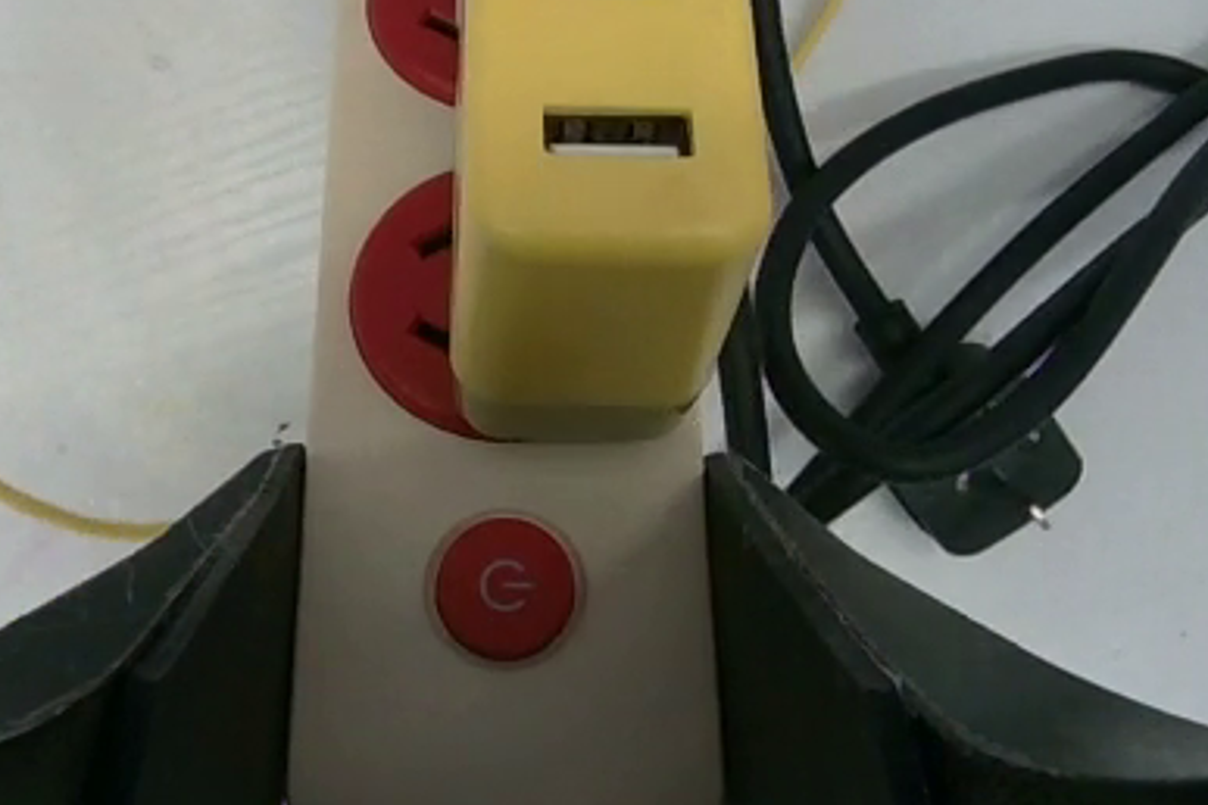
Of the two, the yellow plug near (613, 170) and the red round switch near (504, 569), the one nearest the camera is the yellow plug.
From the image, the width of the red round switch near (504, 569) is estimated at 0.6 in.
The actual distance between the yellow plug near (613, 170) and the red round switch near (504, 569) is close to 1.9 in.
